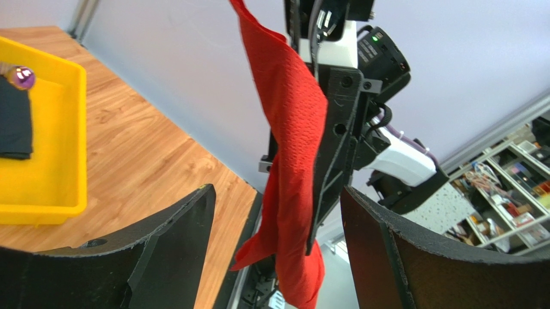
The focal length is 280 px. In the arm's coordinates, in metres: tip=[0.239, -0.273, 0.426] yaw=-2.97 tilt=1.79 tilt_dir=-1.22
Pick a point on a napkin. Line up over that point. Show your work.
Napkin: pixel (293, 129)
Where the gripper would land: (277, 192)
Offset right in the image: about -0.016 m (measured in the arm's xy plane; from this camera angle, the point appears right of the landing spot)
Offset up in the image: about 0.006 m
Image right, in the arm's axes = (cos(yaw), sin(yaw)) = (cos(-2.97), sin(-2.97)) = (-0.985, -0.171)
Image up, in the arm's axes = (-sin(yaw), cos(yaw)) = (0.171, -0.985)
Move = offset right * image right + offset up * image up = -0.016 * (-0.985, -0.171) + 0.006 * (0.171, -0.985) = (0.017, -0.003) m
New position = tip + move = (0.239, -0.273) + (0.017, -0.003) = (0.256, -0.276) m
Length of the move = sqrt(0.017^2 + (-0.003)^2) = 0.017 m
Already lined up (within 0.02 m)? 0.017 < 0.02, so yes
